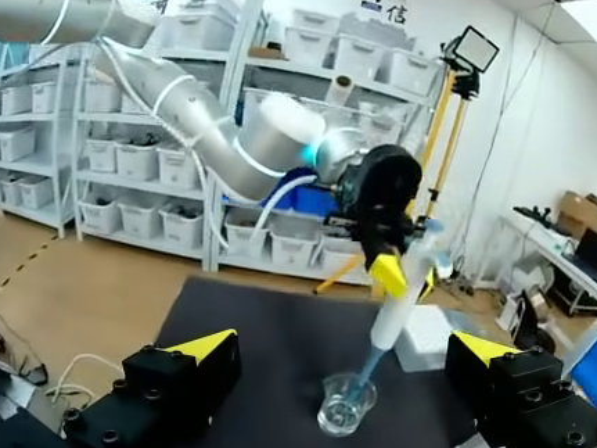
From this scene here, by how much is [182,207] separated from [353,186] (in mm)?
1943

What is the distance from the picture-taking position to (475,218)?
232.7 cm

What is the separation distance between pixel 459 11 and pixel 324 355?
2.569 m

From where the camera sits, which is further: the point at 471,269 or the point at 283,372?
the point at 471,269

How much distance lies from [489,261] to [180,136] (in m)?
2.922

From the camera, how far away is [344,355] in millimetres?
482

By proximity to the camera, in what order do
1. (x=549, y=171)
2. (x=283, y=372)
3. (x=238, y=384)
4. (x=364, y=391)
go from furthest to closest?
(x=549, y=171) → (x=283, y=372) → (x=238, y=384) → (x=364, y=391)

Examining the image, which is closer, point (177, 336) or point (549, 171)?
point (177, 336)

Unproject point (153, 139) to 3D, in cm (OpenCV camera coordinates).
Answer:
(-108.9, -61.4, 190.7)

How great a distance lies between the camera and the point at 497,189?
2.213 metres

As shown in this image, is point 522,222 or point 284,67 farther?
point 522,222

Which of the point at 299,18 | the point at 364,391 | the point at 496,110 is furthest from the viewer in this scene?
the point at 496,110

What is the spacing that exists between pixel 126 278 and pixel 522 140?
3.379 meters

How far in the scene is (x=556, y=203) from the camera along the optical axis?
2248mm

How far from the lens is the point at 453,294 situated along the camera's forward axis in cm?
216.5

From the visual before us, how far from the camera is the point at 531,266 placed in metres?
2.310

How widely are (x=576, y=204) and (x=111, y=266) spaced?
4.137 m

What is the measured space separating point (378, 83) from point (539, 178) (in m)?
2.076

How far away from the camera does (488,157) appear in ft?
6.731

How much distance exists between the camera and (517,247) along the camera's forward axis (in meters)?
2.238

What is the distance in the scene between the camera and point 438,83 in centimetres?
144.9

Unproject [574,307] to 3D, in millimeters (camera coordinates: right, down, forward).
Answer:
(2760, 852, 1887)

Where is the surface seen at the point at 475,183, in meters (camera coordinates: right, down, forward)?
(1.525, -0.366, 2.195)
